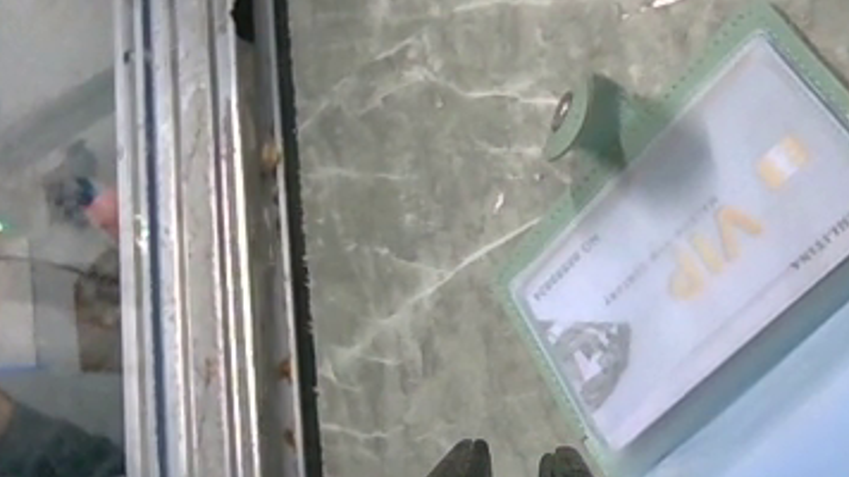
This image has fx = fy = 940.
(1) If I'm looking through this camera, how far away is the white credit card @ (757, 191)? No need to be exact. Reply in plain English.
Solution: Relative to the camera, the white credit card @ (757, 191) sits at a depth of 21cm.
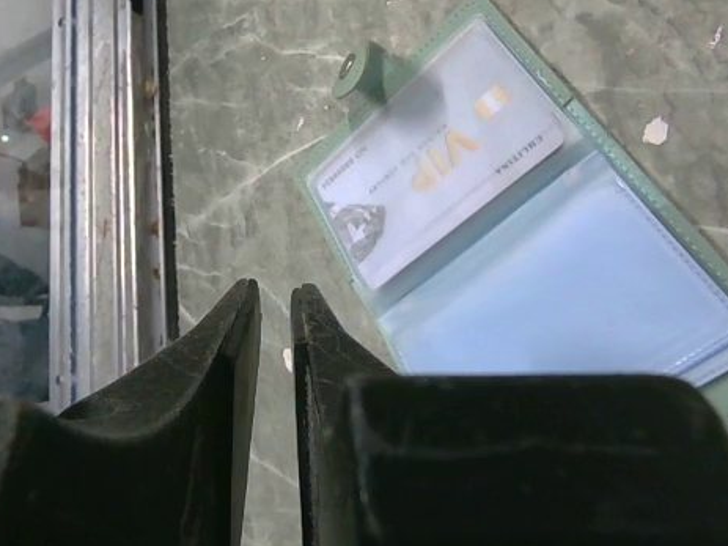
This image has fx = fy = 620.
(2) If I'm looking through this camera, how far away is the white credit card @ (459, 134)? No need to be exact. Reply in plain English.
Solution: Relative to the camera, the white credit card @ (459, 134) sits at a depth of 21cm.
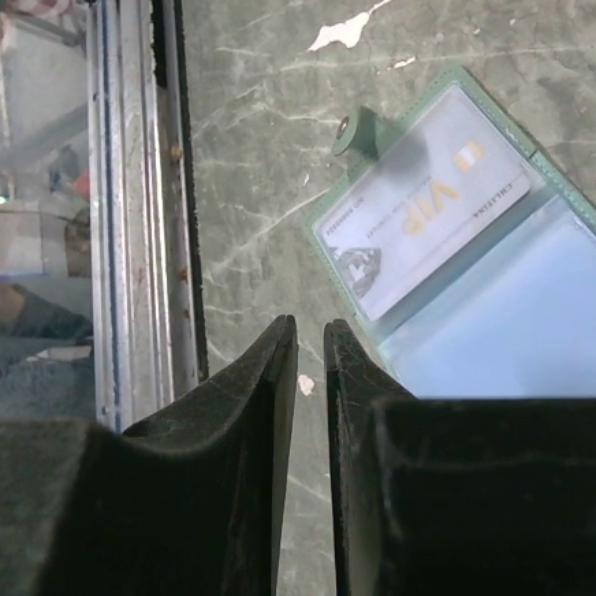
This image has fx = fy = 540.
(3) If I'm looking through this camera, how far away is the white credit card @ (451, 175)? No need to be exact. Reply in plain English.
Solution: Relative to the camera, the white credit card @ (451, 175) sits at a depth of 21cm.
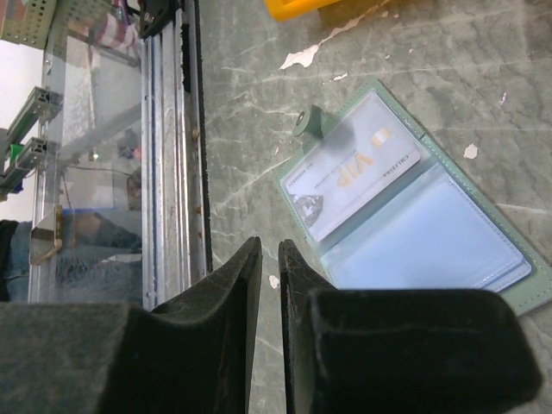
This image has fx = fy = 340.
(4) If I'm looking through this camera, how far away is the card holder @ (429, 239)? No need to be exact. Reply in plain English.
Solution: Relative to the camera, the card holder @ (429, 239) sits at a depth of 19cm.
